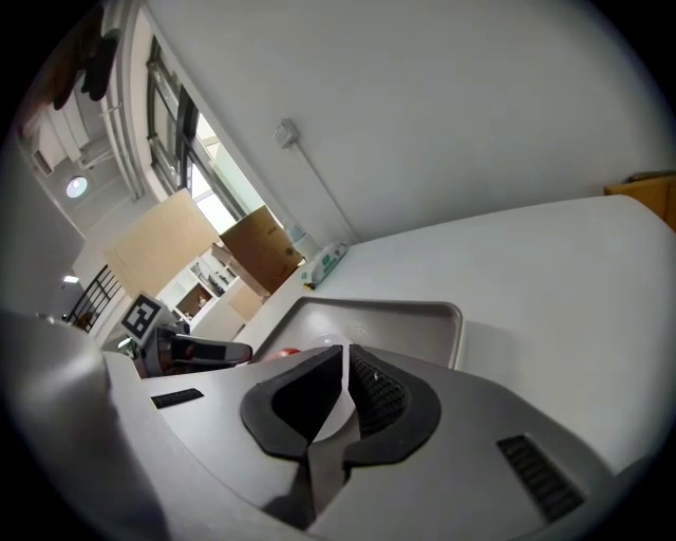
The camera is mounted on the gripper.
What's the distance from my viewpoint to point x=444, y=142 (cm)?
approx. 31 centimetres

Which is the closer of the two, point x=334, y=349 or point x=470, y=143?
point x=334, y=349

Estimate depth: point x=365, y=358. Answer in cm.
approx. 9 centimetres

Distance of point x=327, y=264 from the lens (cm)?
approx. 51 centimetres

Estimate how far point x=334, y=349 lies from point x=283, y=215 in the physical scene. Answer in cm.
approx. 82 centimetres

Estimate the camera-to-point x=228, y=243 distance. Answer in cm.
approx. 71 centimetres

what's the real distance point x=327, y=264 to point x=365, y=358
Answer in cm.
approx. 44 centimetres

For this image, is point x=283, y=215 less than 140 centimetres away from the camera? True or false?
true

